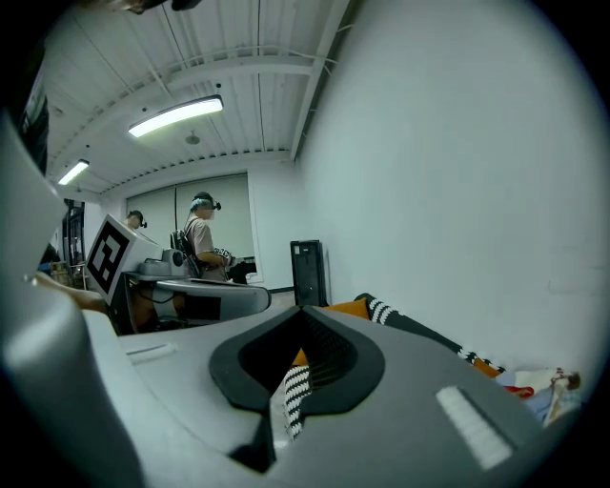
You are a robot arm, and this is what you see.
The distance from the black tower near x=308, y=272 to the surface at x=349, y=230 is 0.85 m.
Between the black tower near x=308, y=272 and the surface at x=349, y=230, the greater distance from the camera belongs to the black tower near x=308, y=272.
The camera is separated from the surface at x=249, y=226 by 2.81 m.
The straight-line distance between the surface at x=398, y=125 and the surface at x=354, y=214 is 0.67 m.
